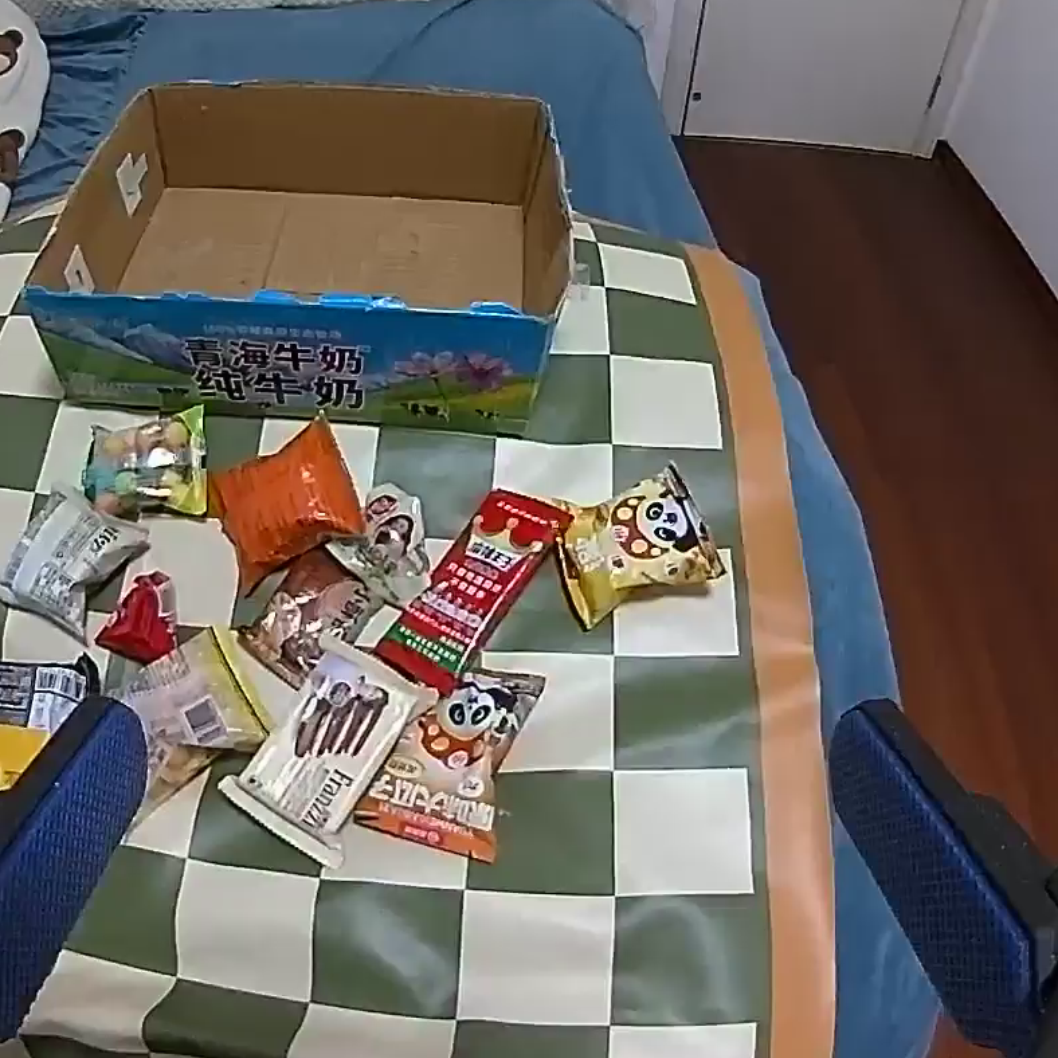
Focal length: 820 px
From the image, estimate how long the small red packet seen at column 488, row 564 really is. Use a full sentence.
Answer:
Lengthwise, the small red packet seen at column 488, row 564 comes in at around 154 mm.
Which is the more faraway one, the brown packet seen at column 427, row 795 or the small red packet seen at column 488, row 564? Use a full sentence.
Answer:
Given the brown packet seen at column 427, row 795 and the small red packet seen at column 488, row 564, the farther one from the lens is the small red packet.
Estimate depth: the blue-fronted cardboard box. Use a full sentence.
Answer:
Measured from the camera, the blue-fronted cardboard box is 711 mm away.
